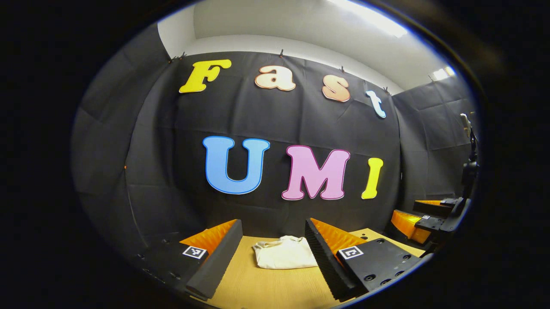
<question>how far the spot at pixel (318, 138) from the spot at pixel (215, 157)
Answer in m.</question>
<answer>0.548m</answer>
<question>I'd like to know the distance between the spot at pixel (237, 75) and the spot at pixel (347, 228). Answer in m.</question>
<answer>1.296m</answer>
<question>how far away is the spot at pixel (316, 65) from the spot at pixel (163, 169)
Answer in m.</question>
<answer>1.282m</answer>
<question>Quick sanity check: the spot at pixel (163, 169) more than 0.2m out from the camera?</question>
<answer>yep</answer>
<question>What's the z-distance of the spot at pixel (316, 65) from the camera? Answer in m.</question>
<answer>0.745m</answer>
